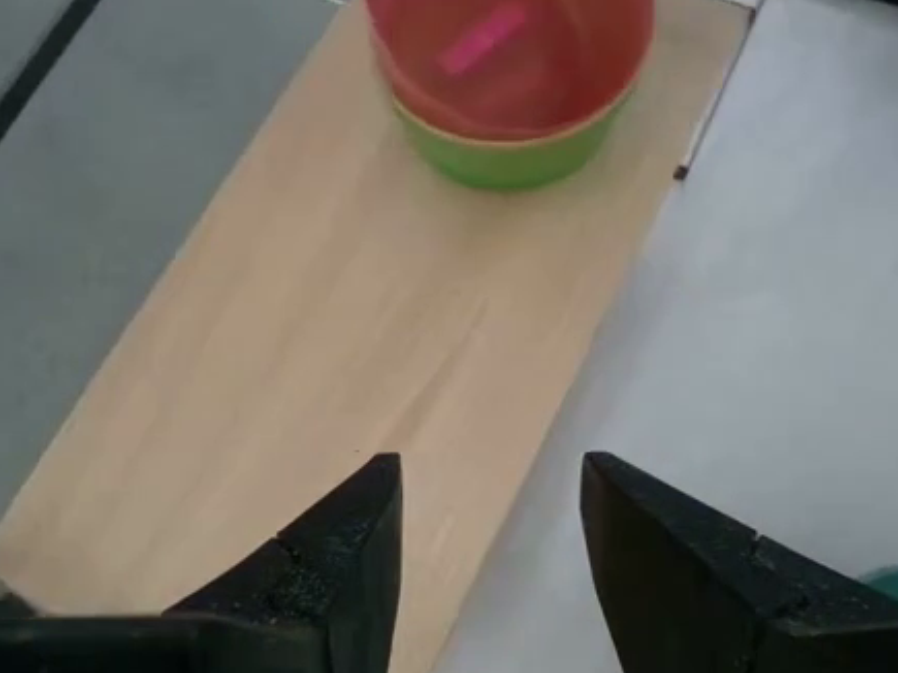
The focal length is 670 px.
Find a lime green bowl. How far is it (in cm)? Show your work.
Position in the image: (488, 164)
Opposite edges: (412, 144), (602, 139)
Apparent size = √((602 - 412)² + (144 - 139)²) = 190 px
Physical size ≈ 8.3 cm
Depth = focal length · physical size / apparent size = 670 · 8.3 / 190 = 29.3 cm
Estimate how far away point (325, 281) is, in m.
0.317
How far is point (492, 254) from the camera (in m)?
0.313
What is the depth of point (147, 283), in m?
1.430
